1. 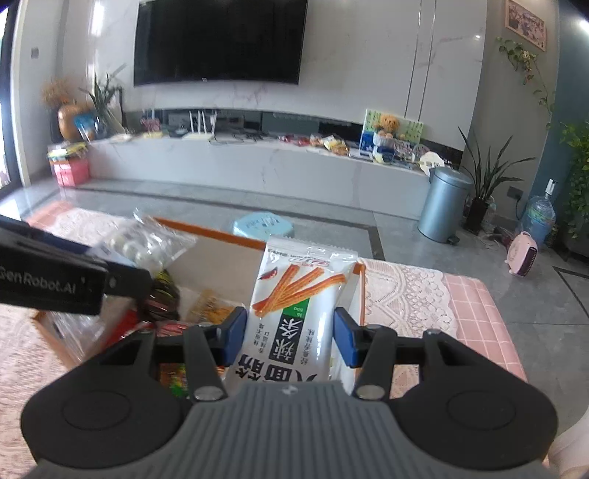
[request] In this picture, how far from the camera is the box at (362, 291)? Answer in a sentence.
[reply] The camera sees the box at (362, 291) at a depth of 0.9 ft.
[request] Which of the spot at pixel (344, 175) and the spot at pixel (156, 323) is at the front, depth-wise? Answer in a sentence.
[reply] Of the spot at pixel (156, 323) and the spot at pixel (344, 175), the one nearer the lens is the spot at pixel (156, 323).
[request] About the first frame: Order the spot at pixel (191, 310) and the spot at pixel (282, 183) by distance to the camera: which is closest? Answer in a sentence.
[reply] Comparing how far the spot at pixel (191, 310) and the spot at pixel (282, 183) are from the camera, the nearer is the spot at pixel (191, 310).
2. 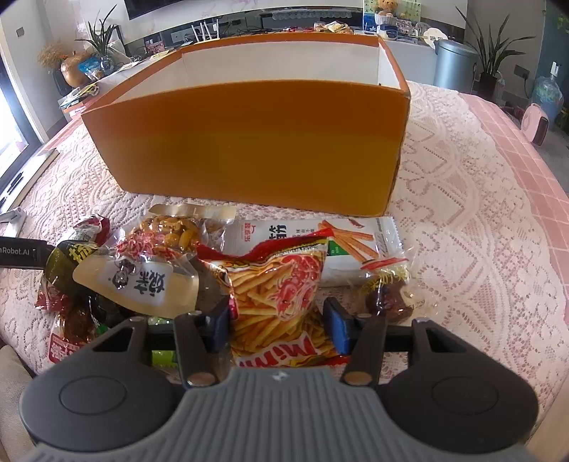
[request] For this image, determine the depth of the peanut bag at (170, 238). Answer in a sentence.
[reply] The peanut bag at (170, 238) is at a depth of 0.5 ft.
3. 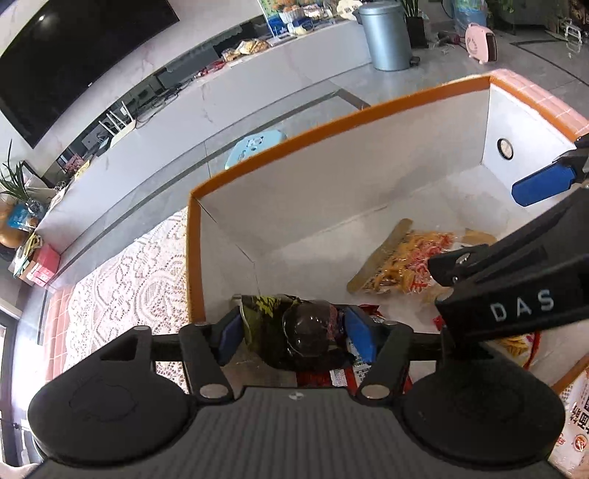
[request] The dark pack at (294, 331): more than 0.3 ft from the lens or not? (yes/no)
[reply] Yes.
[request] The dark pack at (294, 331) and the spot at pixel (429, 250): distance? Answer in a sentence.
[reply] The segment joining the dark pack at (294, 331) and the spot at pixel (429, 250) has a length of 0.4 ft.
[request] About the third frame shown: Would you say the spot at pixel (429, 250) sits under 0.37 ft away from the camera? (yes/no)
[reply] No.
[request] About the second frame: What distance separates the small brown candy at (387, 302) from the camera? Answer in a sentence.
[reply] The small brown candy at (387, 302) is at a depth of 0.5 ft.
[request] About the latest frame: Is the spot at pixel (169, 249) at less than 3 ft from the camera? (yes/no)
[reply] Yes.
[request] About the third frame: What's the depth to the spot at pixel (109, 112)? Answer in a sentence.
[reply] Judging by eye, the spot at pixel (109, 112) is 4.1 ft from the camera.
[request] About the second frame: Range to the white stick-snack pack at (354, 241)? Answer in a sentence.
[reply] The image puts the white stick-snack pack at (354, 241) at a depth of 0.6 ft.
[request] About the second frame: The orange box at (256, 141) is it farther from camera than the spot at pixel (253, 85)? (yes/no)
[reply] Yes.
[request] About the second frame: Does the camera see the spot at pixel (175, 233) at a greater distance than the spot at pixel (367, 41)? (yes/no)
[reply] No.
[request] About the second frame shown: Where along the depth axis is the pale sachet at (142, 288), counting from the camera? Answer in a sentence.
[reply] The range from the camera to the pale sachet at (142, 288) is 0.5 ft.
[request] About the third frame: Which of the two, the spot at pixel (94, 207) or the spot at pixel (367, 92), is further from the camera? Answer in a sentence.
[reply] As for the spot at pixel (94, 207) and the spot at pixel (367, 92), the farther away is the spot at pixel (94, 207).
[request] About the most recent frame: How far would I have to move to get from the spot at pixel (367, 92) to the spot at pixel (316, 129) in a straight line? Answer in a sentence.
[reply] Between the spot at pixel (367, 92) and the spot at pixel (316, 129), the distance is 4.1 ft.
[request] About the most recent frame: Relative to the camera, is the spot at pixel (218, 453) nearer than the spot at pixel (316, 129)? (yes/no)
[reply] Yes.
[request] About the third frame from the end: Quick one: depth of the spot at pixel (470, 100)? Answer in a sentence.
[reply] Along the camera's viewing axis, the spot at pixel (470, 100) is 4.5 ft out.
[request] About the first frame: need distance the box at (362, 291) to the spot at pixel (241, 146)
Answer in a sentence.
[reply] A string stretched from the box at (362, 291) to the spot at pixel (241, 146) would measure 4.9 ft.
